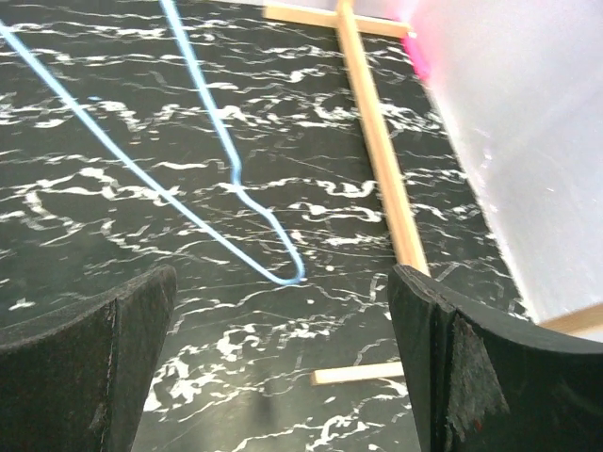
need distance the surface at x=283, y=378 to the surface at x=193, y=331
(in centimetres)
Best guess: 10.1 cm.

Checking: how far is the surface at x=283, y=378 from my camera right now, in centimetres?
Looks like 37.1 cm.

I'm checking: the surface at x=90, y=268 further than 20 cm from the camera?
Yes.

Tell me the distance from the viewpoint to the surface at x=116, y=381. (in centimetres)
It's roughly 9.7 cm from the lens.

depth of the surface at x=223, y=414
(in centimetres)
About 34.4 cm from the camera.

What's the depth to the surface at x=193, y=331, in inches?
I'd estimate 14.6 in.

